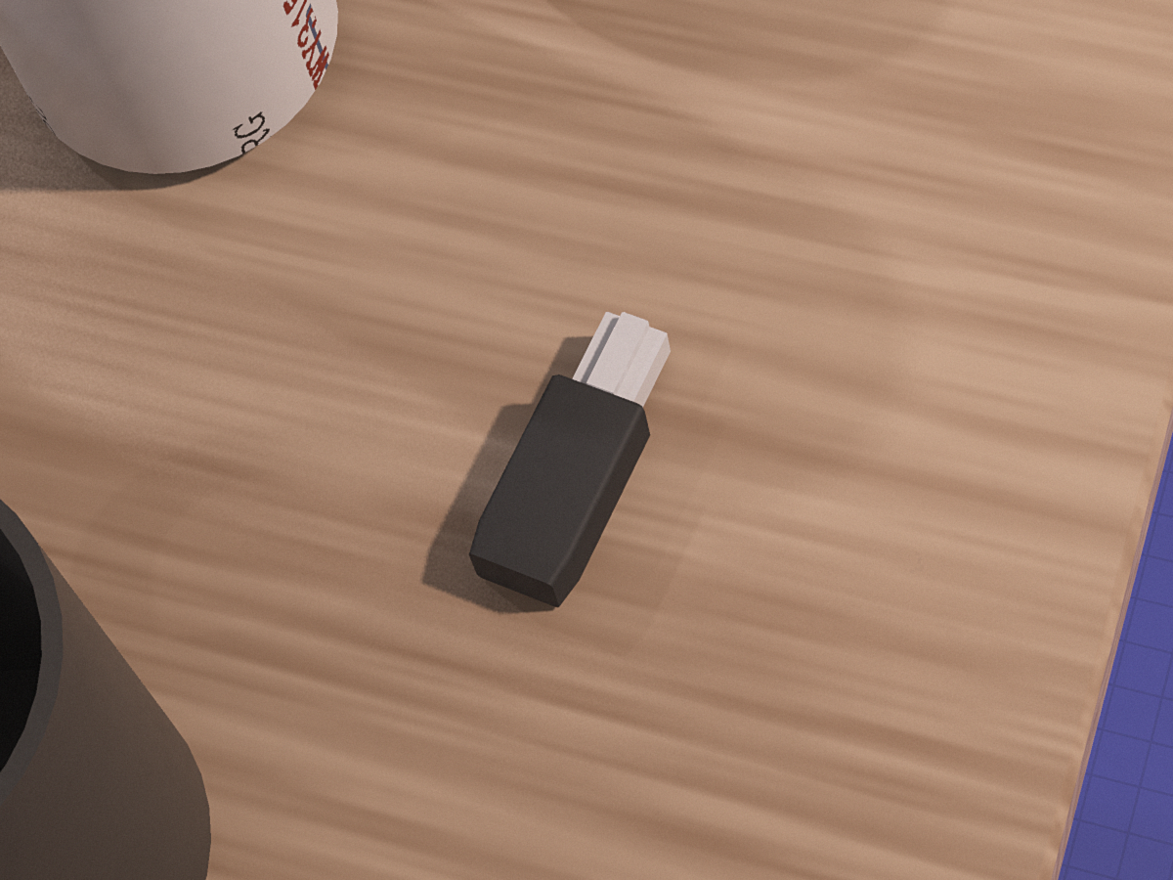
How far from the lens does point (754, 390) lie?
19.37 inches

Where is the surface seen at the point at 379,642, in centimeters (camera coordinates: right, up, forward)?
(-3.5, -3.4, 48.0)

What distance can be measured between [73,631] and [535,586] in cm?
9.7

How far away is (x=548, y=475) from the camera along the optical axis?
1.564ft

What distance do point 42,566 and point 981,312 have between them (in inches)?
7.00

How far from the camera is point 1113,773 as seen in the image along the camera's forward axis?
1.371m

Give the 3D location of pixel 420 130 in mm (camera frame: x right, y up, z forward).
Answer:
(-30, 57, 522)

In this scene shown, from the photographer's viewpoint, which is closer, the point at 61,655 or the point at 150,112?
the point at 61,655

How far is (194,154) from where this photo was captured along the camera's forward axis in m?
0.513

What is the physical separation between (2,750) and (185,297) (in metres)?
0.090

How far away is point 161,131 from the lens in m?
0.505

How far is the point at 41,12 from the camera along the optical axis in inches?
18.61

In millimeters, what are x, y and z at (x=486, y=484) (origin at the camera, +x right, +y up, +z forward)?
(-17, -8, 490)

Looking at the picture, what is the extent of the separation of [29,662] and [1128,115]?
8.42 inches

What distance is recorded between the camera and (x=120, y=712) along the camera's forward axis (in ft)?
1.377

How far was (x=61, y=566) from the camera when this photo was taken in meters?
0.493

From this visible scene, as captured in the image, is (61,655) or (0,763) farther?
(0,763)

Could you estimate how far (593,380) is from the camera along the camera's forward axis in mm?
484

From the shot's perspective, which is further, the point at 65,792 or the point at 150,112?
the point at 150,112

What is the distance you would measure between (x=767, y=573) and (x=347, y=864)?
8.5 centimetres

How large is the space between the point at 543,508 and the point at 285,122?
0.095 metres
